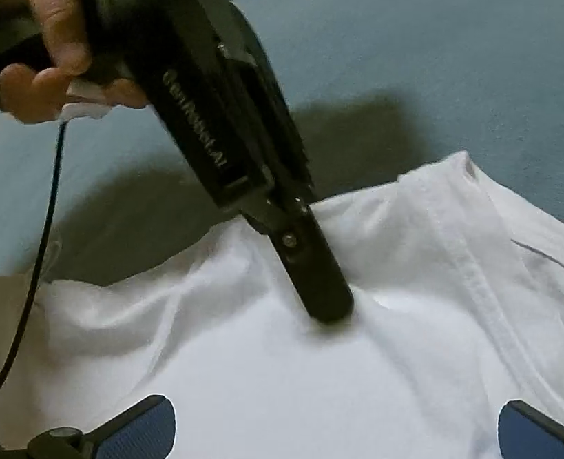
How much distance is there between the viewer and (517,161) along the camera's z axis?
21.2 cm

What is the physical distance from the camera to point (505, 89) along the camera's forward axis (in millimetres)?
247

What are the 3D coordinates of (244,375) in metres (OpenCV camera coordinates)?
(-0.016, 0.060, 0.207)

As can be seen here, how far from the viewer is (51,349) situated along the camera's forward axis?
0.27 m

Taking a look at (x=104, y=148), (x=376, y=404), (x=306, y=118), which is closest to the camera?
(x=376, y=404)

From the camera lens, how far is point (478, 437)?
5.74 inches

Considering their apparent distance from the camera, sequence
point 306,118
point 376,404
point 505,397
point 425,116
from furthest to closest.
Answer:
point 306,118
point 425,116
point 376,404
point 505,397

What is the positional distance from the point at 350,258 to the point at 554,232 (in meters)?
0.08

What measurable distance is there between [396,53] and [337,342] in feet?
0.67

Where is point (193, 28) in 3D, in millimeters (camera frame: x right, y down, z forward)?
(-28, -62, 150)

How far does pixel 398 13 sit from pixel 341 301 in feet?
0.83

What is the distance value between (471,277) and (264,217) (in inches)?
3.10

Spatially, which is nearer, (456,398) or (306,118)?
(456,398)

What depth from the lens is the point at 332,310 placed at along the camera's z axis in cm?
19.4

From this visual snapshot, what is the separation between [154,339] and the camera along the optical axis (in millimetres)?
247

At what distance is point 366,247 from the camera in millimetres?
205

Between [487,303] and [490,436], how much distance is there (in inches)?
1.95

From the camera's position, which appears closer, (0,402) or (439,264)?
(439,264)

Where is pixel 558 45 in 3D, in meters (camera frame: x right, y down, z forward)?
(0.156, -0.111, 0.253)

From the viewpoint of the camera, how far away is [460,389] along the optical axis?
160 millimetres

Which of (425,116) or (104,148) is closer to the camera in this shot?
(425,116)

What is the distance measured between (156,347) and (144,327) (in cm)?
1.5

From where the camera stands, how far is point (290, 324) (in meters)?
0.21
